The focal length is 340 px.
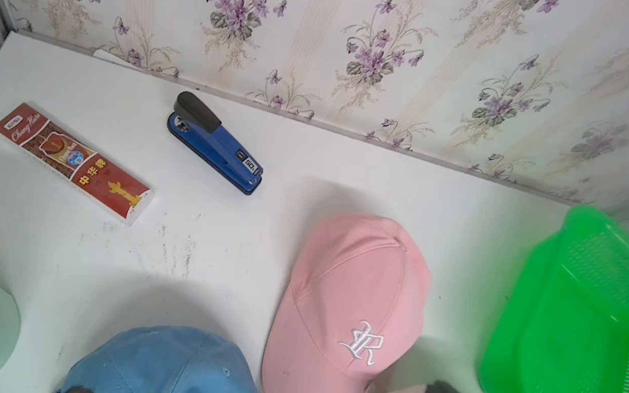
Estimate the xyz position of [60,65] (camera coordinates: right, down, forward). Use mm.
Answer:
(-357, -173, 436)

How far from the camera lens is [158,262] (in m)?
0.389

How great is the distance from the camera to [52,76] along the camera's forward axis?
0.424m

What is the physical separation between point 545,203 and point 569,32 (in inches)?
13.54

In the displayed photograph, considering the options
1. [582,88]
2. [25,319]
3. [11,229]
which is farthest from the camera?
[582,88]

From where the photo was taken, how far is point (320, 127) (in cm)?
61.8

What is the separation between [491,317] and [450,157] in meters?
0.284

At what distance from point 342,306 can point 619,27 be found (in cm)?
49.3

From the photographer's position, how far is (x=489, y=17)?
49.2 centimetres

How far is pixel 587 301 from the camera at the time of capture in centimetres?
67.6

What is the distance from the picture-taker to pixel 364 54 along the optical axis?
0.527m

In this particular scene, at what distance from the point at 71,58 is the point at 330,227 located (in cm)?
42.8

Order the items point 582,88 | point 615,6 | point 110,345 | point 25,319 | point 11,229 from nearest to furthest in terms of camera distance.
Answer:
point 110,345, point 25,319, point 11,229, point 615,6, point 582,88

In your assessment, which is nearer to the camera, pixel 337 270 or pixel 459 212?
pixel 337 270

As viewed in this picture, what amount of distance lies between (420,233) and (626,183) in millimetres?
498

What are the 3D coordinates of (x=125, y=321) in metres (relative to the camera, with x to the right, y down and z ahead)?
(-0.209, 0.131, 0.349)

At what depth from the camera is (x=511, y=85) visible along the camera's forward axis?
22.98 inches

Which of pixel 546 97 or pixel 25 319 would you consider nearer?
pixel 25 319

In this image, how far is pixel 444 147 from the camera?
69.1cm

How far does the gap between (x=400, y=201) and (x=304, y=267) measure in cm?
23.4

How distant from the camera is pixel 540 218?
0.731 meters

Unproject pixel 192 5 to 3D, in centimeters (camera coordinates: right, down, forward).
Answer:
(-16.8, -24.3, 45.3)

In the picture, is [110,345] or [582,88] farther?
[582,88]
